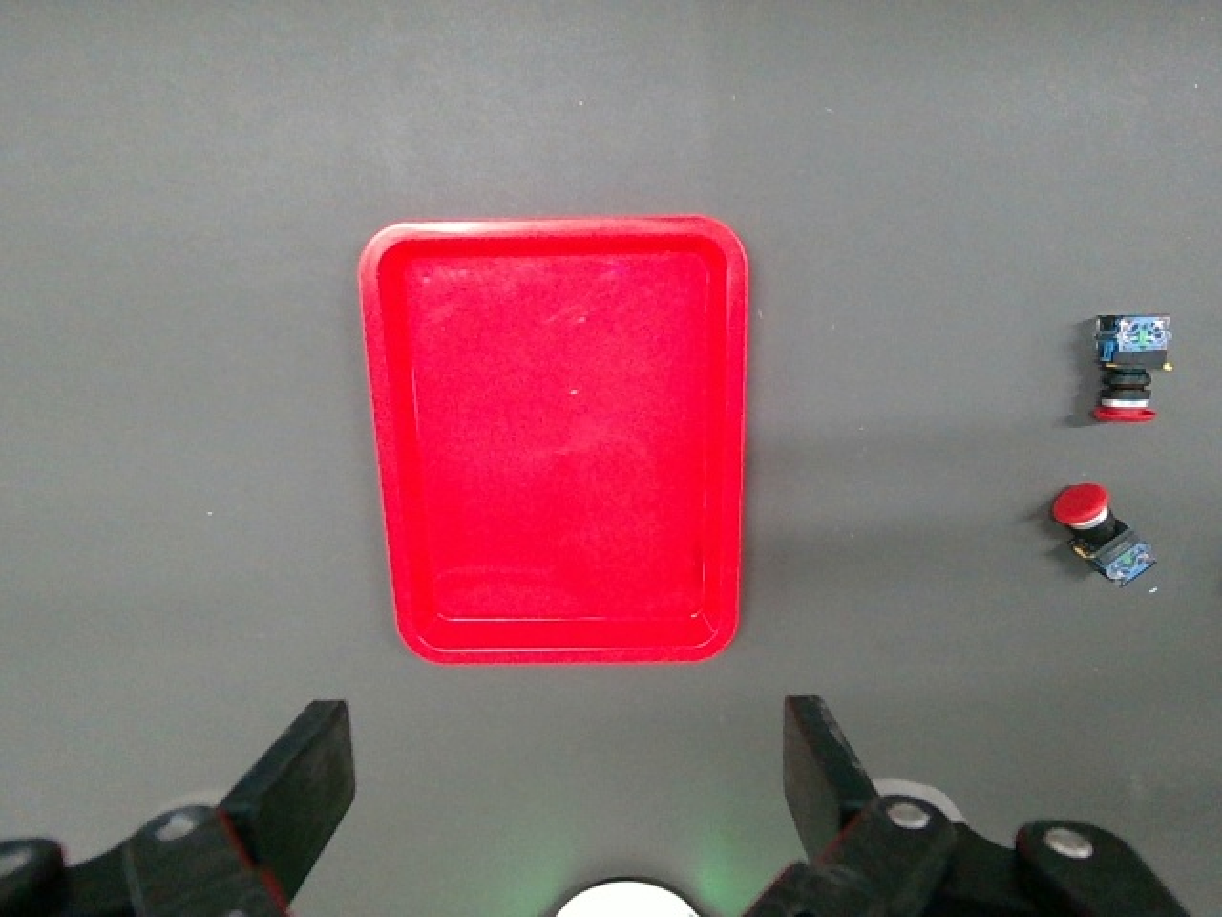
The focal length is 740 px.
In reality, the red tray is 26.9cm wide.
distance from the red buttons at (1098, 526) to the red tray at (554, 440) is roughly 41.4cm
